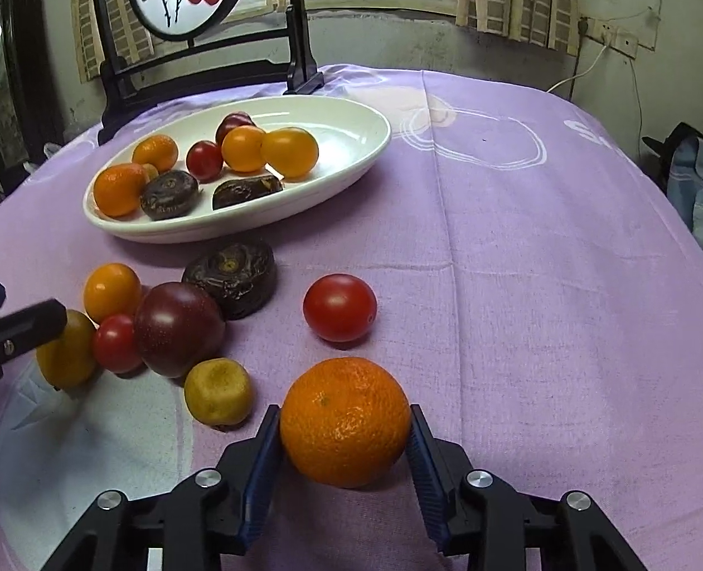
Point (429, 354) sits 145 mm from the camera.
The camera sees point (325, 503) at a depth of 102 mm.
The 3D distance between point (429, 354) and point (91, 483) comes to 166 mm.
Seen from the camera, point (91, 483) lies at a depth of 99 mm.
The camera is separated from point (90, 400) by 128 mm.
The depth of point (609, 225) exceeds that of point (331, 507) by 105 mm.
